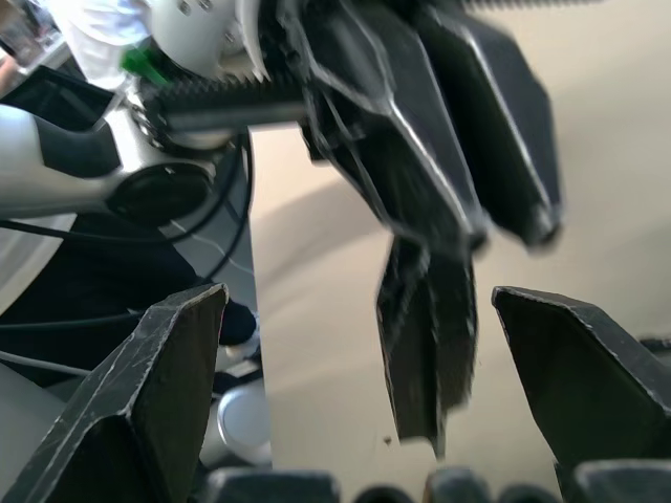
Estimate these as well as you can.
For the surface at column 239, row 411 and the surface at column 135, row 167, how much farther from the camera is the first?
144 millimeters
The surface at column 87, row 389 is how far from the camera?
62 millimeters
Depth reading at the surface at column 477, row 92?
62 millimeters
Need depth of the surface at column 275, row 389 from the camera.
275 millimeters
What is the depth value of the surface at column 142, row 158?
260 millimeters
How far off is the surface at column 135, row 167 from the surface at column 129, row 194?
21 millimeters
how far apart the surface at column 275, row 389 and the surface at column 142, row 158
172 millimeters
